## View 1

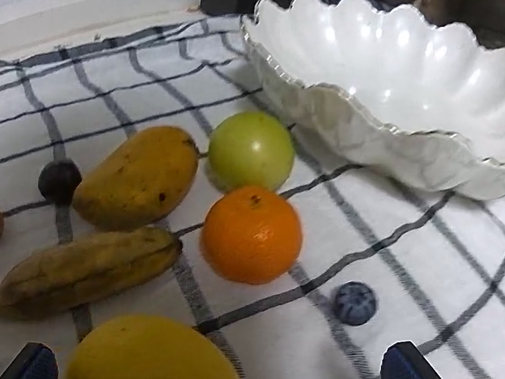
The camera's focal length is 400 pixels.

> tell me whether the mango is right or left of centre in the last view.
left
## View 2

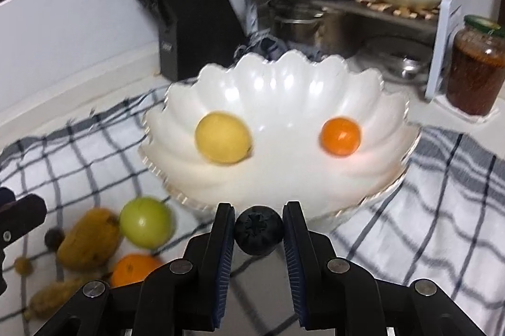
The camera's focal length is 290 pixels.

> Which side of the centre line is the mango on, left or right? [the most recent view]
left
